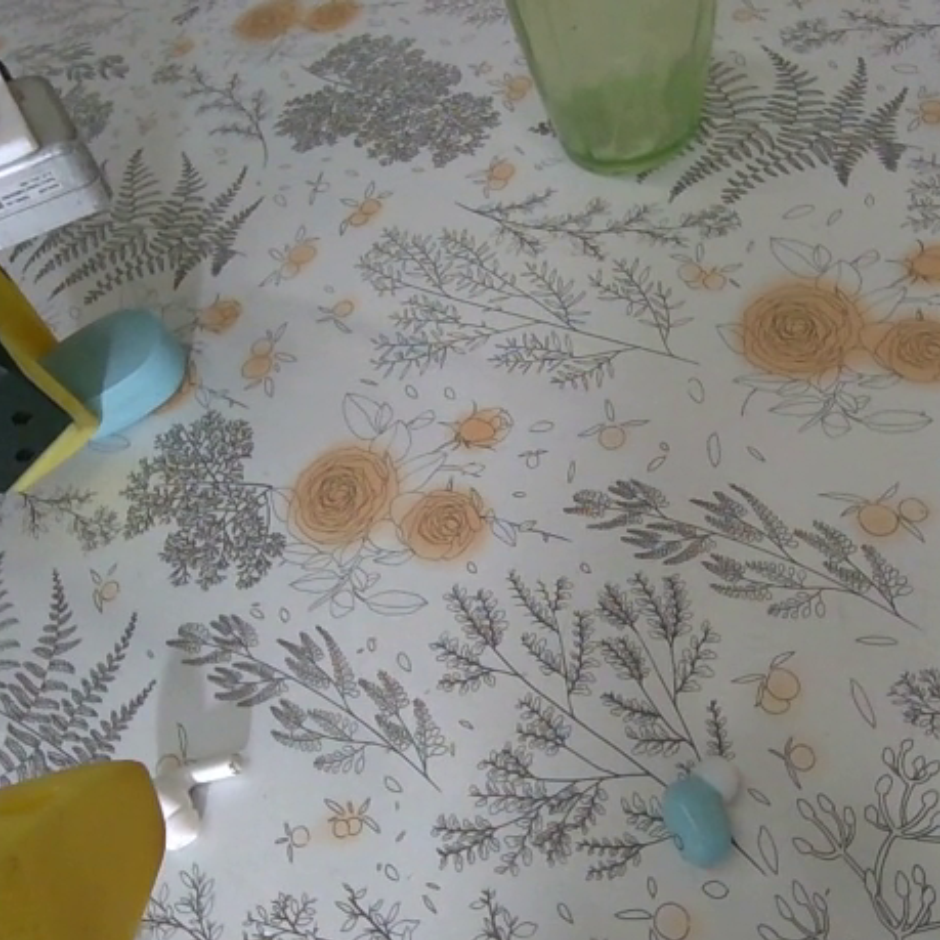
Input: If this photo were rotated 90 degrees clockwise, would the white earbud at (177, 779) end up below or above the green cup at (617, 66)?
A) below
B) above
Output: B
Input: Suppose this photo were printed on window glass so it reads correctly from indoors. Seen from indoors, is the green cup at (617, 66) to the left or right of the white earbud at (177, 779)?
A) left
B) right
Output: B
